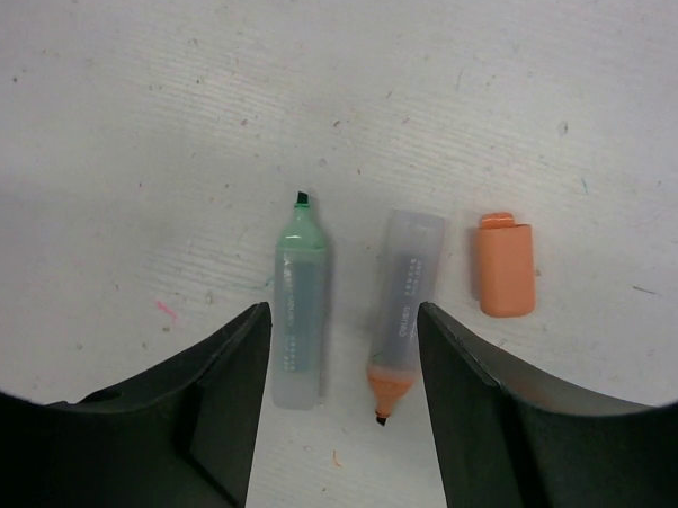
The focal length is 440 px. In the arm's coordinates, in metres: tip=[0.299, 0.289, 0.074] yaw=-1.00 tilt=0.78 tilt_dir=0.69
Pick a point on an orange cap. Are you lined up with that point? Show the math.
Orange cap: pixel (507, 274)
Where the gripper would land if it went straight down: (359, 269)
Error right in the image ≈ 0.065 m
Error up in the image ≈ 0.001 m
Image right, in the arm's axes = (cos(yaw), sin(yaw)) = (cos(-1.00), sin(-1.00)) = (0.540, -0.841)
Image up, in the arm's axes = (-sin(yaw), cos(yaw)) = (0.841, 0.540)
Move = error right × image right + error up × image up = 0.065 × (0.540, -0.841) + 0.001 × (0.841, 0.540) = (0.036, -0.054) m
Target = tip + move = (0.299, 0.289) + (0.036, -0.054) = (0.335, 0.235) m
Distance to move = √(0.036² + (-0.054)²) = 0.065 m
Lined up (within 0.02 m)? 0.065 ≥ 0.02, so no
